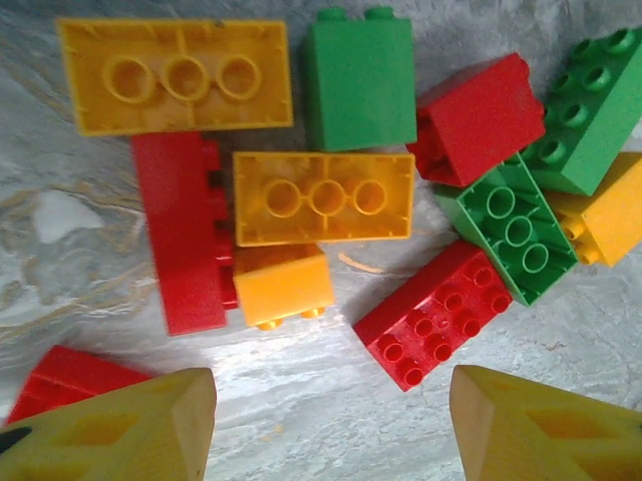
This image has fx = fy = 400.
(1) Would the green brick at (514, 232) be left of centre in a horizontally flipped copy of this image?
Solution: yes
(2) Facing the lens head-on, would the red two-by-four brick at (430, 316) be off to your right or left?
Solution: left
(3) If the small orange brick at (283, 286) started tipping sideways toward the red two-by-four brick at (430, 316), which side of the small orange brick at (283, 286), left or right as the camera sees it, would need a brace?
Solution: right
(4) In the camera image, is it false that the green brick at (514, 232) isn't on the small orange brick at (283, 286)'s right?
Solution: yes
